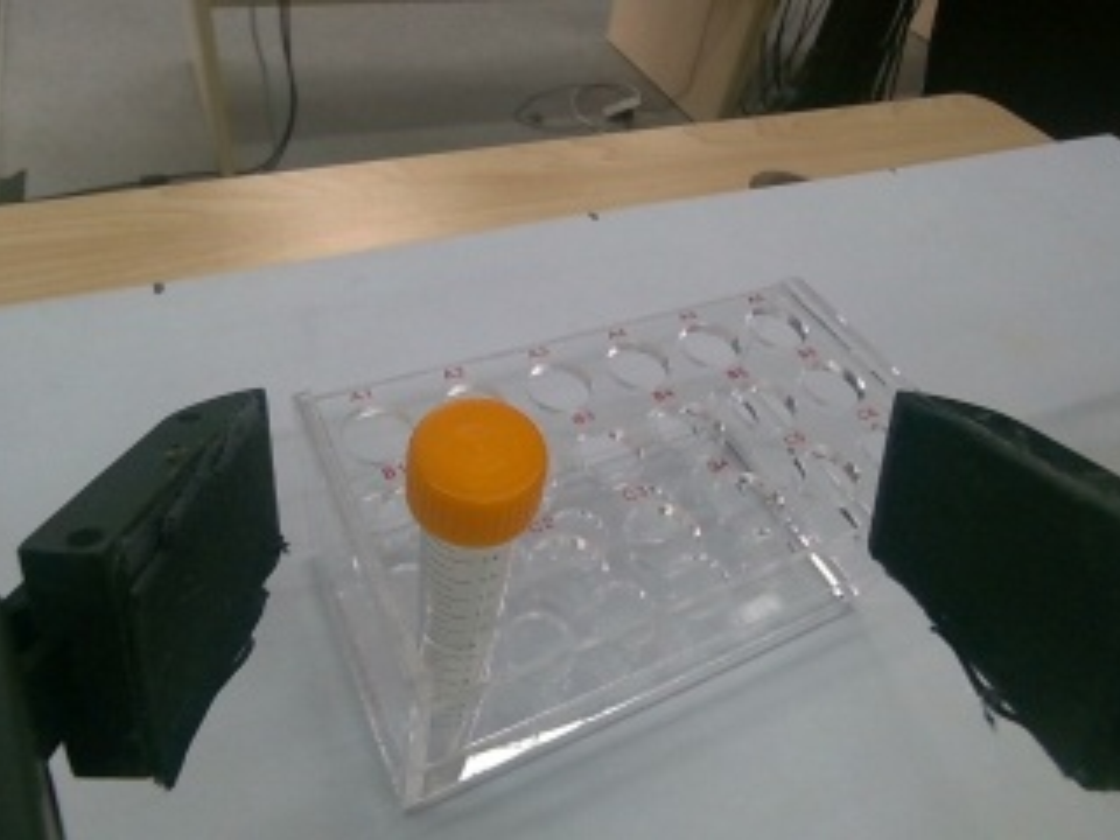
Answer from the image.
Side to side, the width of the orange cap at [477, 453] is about 2 centimeters.
